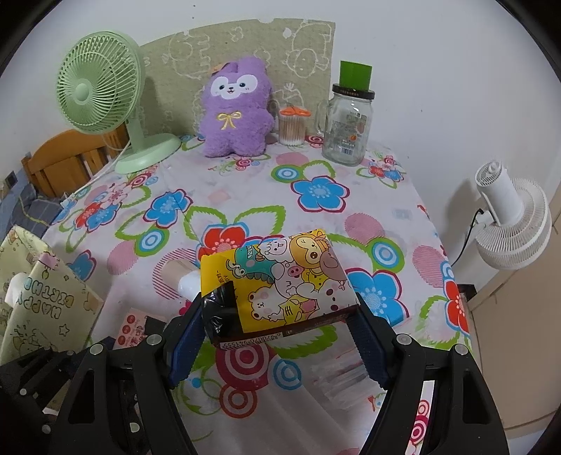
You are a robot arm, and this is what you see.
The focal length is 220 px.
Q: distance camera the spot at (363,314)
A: 0.090 m
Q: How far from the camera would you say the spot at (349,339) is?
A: 0.164 m
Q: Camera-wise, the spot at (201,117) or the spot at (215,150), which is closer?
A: the spot at (215,150)
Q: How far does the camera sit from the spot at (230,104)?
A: 0.318 m
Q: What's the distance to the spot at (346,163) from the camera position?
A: 0.353 m
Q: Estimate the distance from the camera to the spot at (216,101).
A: 0.323 m
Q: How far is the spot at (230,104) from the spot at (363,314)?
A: 0.376 m
